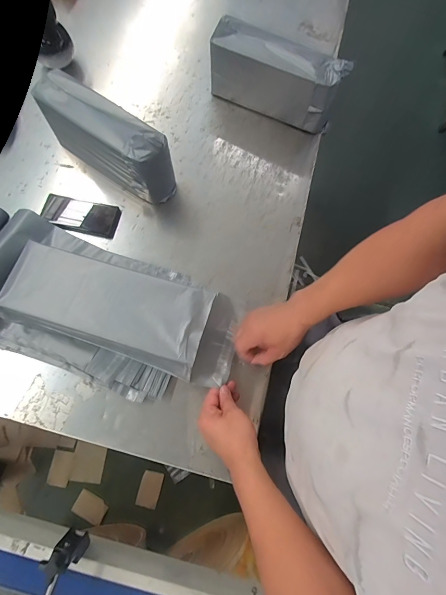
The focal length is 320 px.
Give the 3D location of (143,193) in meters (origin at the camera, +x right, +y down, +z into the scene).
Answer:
(-0.178, -0.231, 0.715)

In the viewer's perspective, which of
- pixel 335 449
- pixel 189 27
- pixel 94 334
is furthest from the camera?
pixel 189 27

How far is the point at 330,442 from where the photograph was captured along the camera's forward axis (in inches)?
12.22

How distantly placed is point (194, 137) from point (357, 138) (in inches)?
44.81

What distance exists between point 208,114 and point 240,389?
2.264 feet

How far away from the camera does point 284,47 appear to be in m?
0.710

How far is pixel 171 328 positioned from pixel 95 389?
213 mm

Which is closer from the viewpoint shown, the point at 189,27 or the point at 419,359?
the point at 419,359

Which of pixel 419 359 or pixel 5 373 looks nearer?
pixel 419 359

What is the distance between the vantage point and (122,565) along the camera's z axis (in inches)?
26.84

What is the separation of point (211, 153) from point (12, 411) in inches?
27.49

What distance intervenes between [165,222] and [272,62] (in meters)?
0.420

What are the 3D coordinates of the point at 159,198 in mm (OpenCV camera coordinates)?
(-141, -221, 720)

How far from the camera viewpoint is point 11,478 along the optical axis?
128.3 centimetres

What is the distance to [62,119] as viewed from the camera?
672 millimetres

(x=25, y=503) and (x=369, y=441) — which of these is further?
(x=25, y=503)

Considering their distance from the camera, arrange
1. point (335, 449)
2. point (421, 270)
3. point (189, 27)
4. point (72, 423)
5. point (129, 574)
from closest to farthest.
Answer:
point (335, 449) < point (421, 270) < point (72, 423) < point (129, 574) < point (189, 27)

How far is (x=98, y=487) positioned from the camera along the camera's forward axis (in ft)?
4.185

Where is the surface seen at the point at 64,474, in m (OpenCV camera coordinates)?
(-0.628, 0.702, 1.275)

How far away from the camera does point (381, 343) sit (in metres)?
0.302

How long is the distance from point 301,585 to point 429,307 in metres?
0.324

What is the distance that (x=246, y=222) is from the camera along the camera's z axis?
2.379 ft

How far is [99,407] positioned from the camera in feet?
1.988
